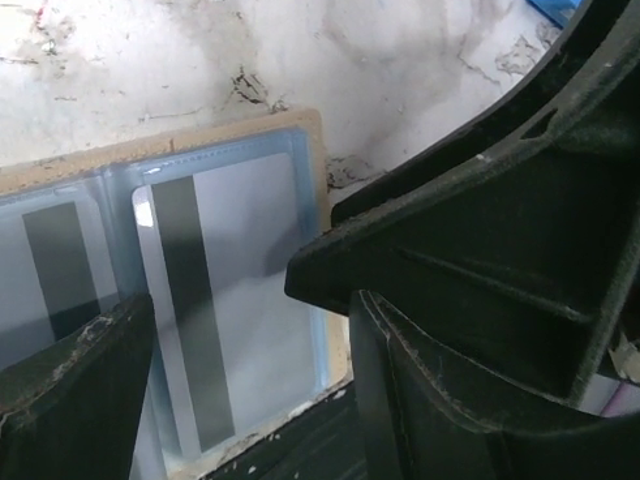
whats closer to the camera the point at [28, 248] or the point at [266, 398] the point at [28, 248]
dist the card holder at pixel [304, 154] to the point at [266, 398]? about 0.082 metres
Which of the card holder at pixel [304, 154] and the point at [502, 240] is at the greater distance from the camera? the card holder at pixel [304, 154]
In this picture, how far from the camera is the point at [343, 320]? about 0.218 metres
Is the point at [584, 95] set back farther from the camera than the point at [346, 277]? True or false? false
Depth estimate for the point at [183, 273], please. about 0.158 metres
